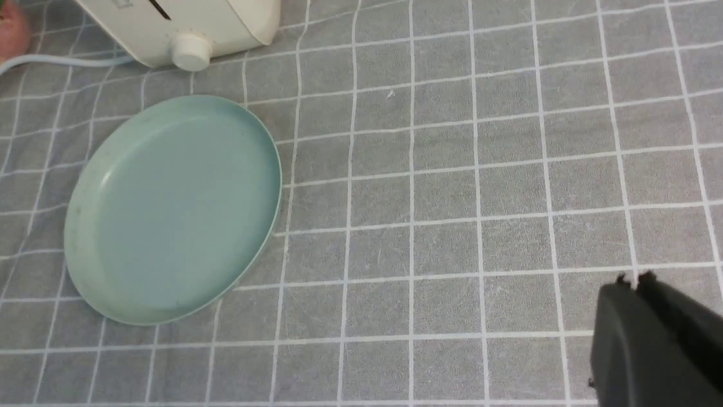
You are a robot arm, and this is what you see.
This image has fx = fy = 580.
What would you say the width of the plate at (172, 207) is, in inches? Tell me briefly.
7.6 inches
